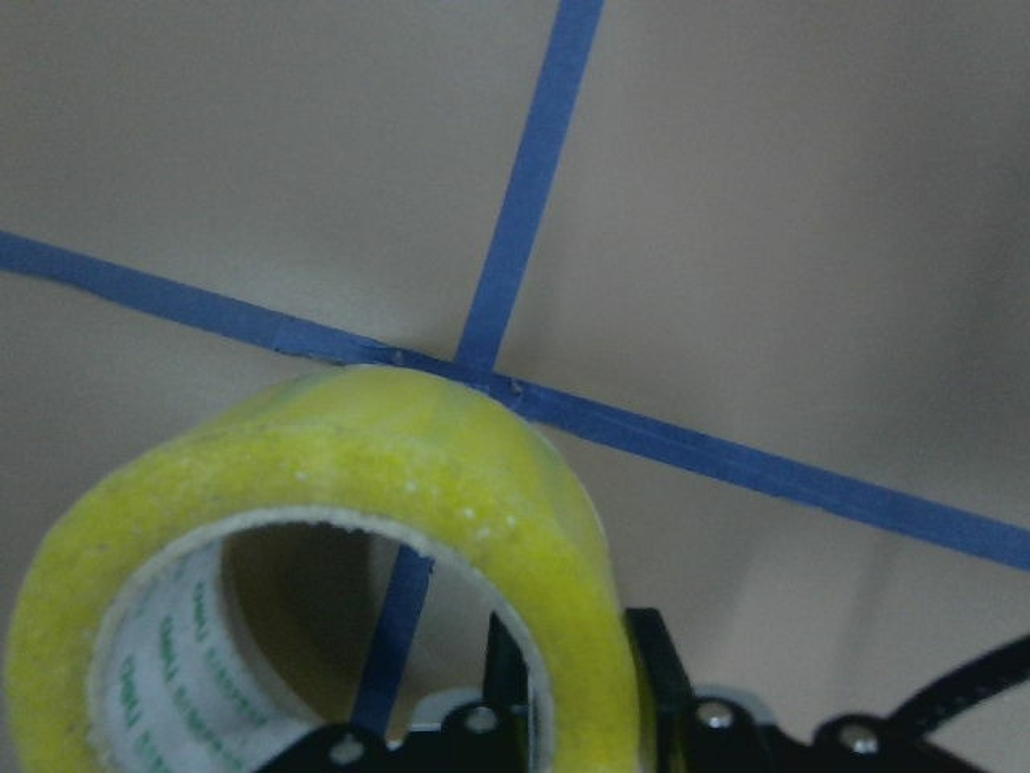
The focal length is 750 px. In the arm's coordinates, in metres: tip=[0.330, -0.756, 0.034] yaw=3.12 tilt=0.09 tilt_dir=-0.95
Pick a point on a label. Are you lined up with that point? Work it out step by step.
Label: pixel (184, 707)
Where the gripper would land: (574, 658)
Gap right in the image ≈ -0.078 m
Gap up in the image ≈ -0.005 m
Image right, in the arm's axes = (cos(yaw), sin(yaw)) = (cos(3.12), sin(3.12)) = (-1.000, 0.022)
Image up, in the arm's axes = (-sin(yaw), cos(yaw)) = (-0.022, -1.000)
Move = gap right × image right + gap up × image up = -0.078 × (-1.000, 0.022) + (-0.005) × (-0.022, -1.000) = (0.078, 0.003) m
New position = tip + move = (0.330, -0.756) + (0.078, 0.003) = (0.408, -0.753) m
Length of the move = √(0.078² + 0.003²) = 0.078 m
Lined up (within 0.02 m)? 0.078 ≥ 0.02, so no
